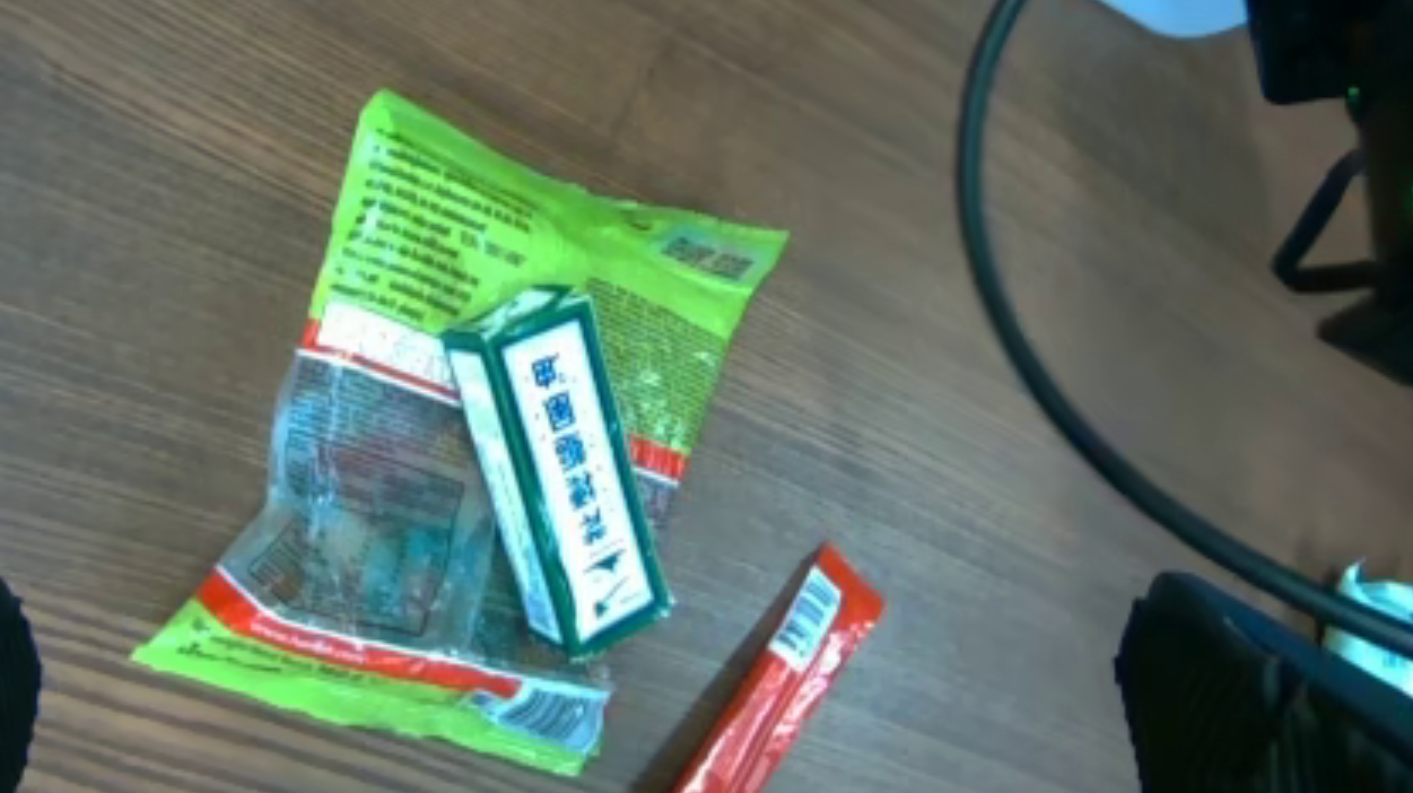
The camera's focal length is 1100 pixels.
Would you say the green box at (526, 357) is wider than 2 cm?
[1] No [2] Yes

[2]

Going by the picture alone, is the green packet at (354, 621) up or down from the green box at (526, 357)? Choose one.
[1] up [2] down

[2]

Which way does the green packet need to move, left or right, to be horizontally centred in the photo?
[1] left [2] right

[2]

